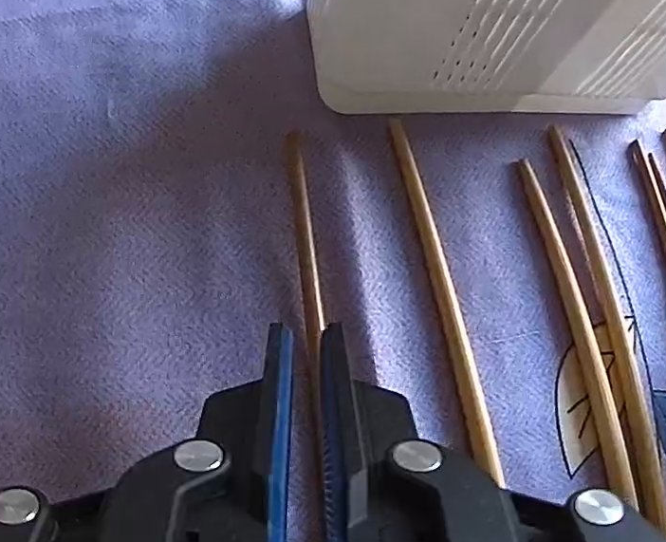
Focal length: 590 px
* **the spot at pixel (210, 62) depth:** 7 inches
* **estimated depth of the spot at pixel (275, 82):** 7 inches
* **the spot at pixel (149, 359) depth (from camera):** 6 inches
